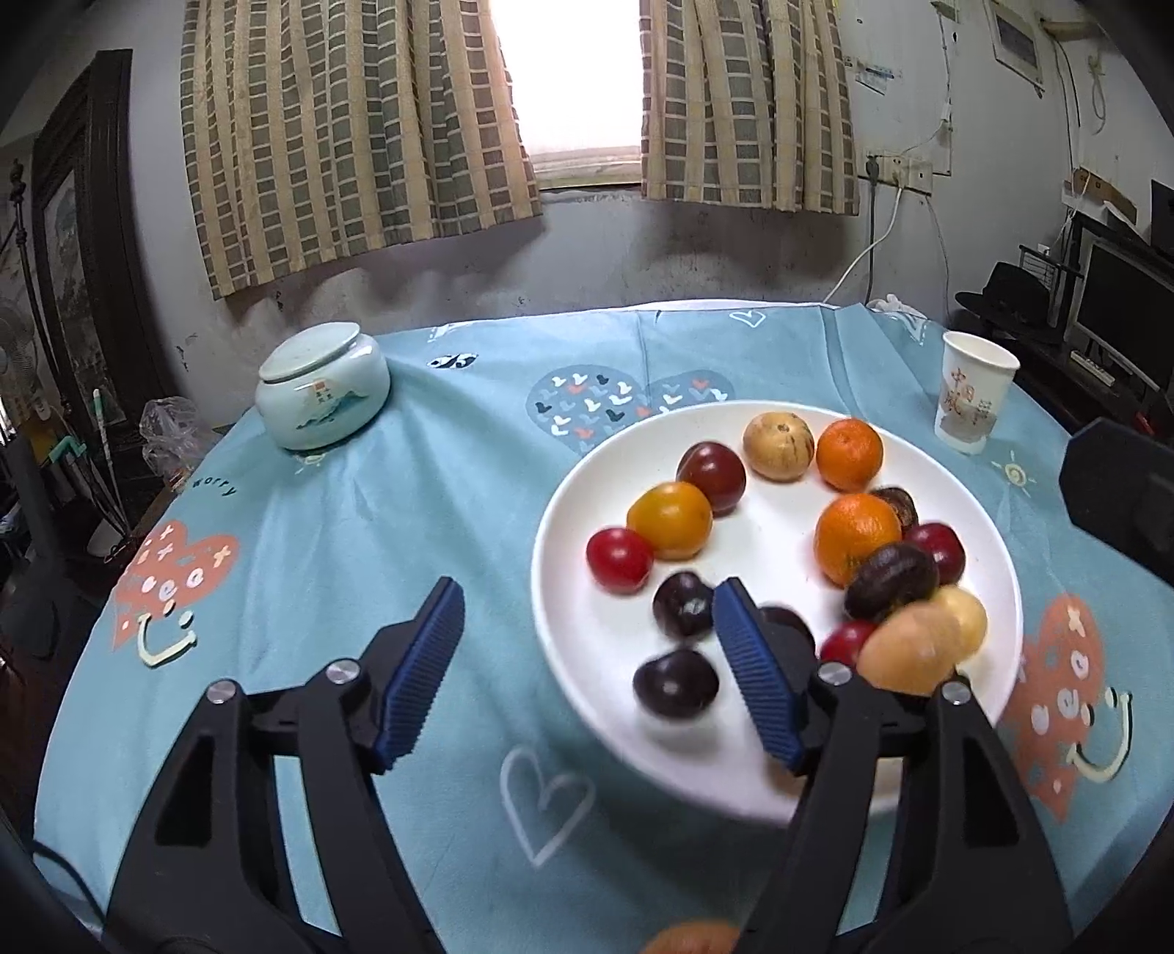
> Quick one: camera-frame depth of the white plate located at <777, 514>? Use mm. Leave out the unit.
247
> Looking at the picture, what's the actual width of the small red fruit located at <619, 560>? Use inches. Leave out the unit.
1.3
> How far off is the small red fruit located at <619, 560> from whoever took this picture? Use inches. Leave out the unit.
7.9
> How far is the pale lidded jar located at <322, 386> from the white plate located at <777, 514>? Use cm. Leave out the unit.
35.5
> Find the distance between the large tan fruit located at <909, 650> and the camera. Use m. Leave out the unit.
0.106
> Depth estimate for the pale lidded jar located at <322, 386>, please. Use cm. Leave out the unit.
32.7
